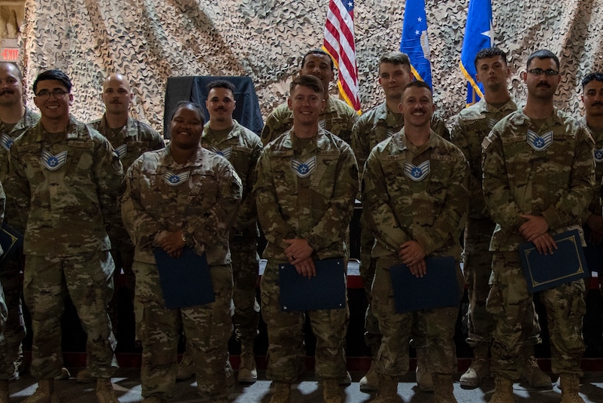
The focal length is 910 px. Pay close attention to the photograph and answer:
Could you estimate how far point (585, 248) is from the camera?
4.28m

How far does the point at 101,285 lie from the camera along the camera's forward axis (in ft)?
14.5

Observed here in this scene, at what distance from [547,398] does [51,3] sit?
4957 millimetres

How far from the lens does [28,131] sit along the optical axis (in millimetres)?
4589

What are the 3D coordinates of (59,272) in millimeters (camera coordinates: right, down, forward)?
(-1120, 340, 4423)

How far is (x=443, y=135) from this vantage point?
4.56 m

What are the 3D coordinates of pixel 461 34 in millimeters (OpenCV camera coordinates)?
(1267, -1310, 7145)

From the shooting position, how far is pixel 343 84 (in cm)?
677

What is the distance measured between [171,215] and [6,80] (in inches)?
55.1

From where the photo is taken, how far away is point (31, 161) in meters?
4.48

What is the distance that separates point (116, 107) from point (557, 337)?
2.63 metres

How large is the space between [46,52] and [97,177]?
313 cm

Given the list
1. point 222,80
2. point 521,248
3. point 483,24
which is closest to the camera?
point 521,248

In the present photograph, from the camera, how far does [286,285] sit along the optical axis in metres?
4.08

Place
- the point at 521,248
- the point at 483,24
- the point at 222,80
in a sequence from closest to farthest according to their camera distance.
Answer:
the point at 521,248, the point at 222,80, the point at 483,24

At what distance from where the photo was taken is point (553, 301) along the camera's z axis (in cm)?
404

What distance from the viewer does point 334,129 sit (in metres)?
5.14

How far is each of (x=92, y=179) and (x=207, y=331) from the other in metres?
0.92

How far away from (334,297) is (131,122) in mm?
1755

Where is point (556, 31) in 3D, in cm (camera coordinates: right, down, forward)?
(195, -130, 685)

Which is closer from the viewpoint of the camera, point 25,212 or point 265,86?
point 25,212

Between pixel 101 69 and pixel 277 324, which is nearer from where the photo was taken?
pixel 277 324

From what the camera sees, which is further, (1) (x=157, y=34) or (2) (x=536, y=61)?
(1) (x=157, y=34)
